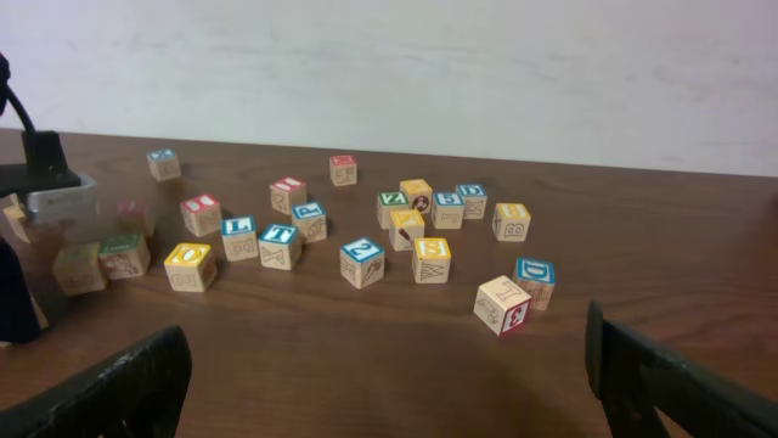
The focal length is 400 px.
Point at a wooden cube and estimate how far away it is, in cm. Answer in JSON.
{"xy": [501, 309], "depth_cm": 30.1}
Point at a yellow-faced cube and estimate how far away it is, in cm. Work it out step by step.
Pixel: (512, 218)
Edge pixels: (511, 203), (511, 241)
Span in the image = 241 − 203 = 38 px
Actual span ≈ 4.0 cm
Depth = focal length × actual span ÷ span in the image = 400 × 4.0 ÷ 38 = 42.1 cm
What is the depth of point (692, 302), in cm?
35.3
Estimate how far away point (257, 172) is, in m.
0.546
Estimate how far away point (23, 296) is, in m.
0.275
